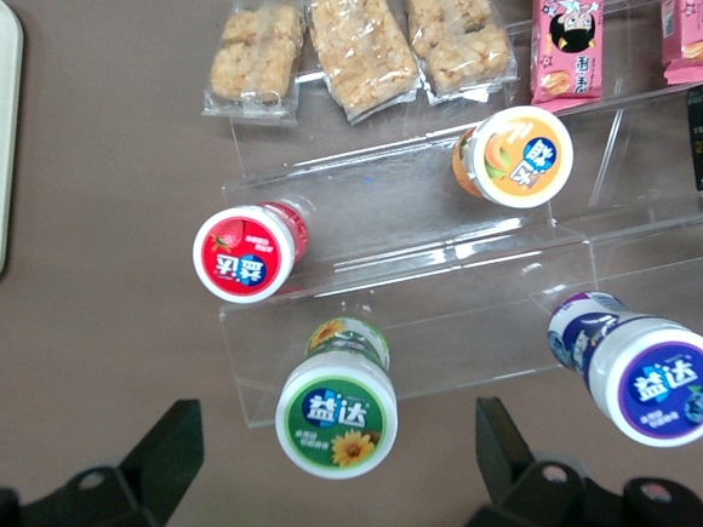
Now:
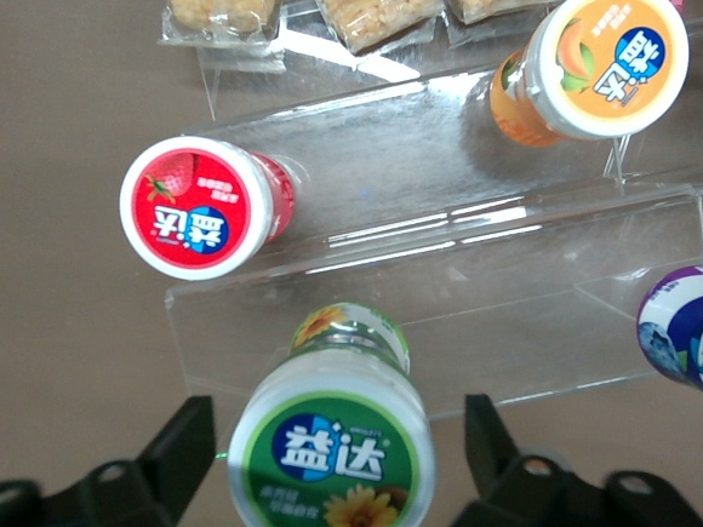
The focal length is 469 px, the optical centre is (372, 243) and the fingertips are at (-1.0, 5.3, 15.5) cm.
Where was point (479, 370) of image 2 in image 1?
[439, 362]
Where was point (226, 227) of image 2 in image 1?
[264, 268]
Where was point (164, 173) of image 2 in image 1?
[223, 233]
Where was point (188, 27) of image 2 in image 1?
[223, 99]
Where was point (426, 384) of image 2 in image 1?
[401, 372]
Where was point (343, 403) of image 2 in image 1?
[342, 382]
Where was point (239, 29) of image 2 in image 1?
[263, 102]
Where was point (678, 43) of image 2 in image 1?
[564, 146]
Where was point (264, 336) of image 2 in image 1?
[288, 338]
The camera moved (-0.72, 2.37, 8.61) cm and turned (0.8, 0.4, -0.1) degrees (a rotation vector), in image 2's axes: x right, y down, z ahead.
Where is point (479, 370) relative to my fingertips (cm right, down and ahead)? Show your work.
Match in image 1: (439, 362)
Lens distortion: small
With the camera's turn undone = (439, 362) rotated by (-0.8, -0.4, 0.1) degrees = (436, 369)
Shift in x = 436 − 479 = -43 px
Pixels from centre = 436 − 372 = 64 px
Depth = (focal length × move right − pixels from centre × move ahead) ÷ shift = (469 × (-0.72) − 64 × 8.61) ÷ (-43) = (-337.68 − 551.04) ÷ (-43) = -888.72 ÷ (-43) = 20.7 cm
Right of the camera = (x − centre x) × depth ÷ focal length = (479 − 372) × 20.7 ÷ 469 = 4.7 cm
Down from the camera = (y − centre y) × depth ÷ focal length = (370 − 243) × 20.7 ÷ 469 = 5.6 cm
From the fingertips = (right, down, depth) − fingertips = (4.7, 5.6, 20.7) − (-1.0, 5.3, 15.5) = (5.7, 0.3, 5.2) cm
Would the fingertips close on that exact spot? no
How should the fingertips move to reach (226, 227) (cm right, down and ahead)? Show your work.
Match in image 1: (264, 268)
Lens distortion: small
With the camera's turn undone = (264, 268) rotated by (-0.8, -0.4, 0.1) degrees = (260, 274)
Shift in y = 274 − 227 = 47 px
Pixels from centre = 274 − 243 = 31 px
Depth = (focal length × move down − pixels from centre × move ahead) ÷ shift = (469 × 2.37 − 31 × 8.61) ÷ 47 = (1111.53 − 266.91) ÷ 47 = 844.62 ÷ 47 = 18.0 cm
Right of the camera = (x − centre x) × depth ÷ focal length = (226 − 372) × 18.0 ÷ 469 = -5.6 cm
Down from the camera = (y − centre y) × depth ÷ focal length = (227 − 243) × 18.0 ÷ 469 = -0.6 cm
From the fingertips = (right, down, depth) − fingertips = (-5.6, -0.6, 18.0) − (-1.0, 5.3, 15.5) = (-4.6, -5.9, 2.5) cm
Would the fingertips close on that exact spot? no
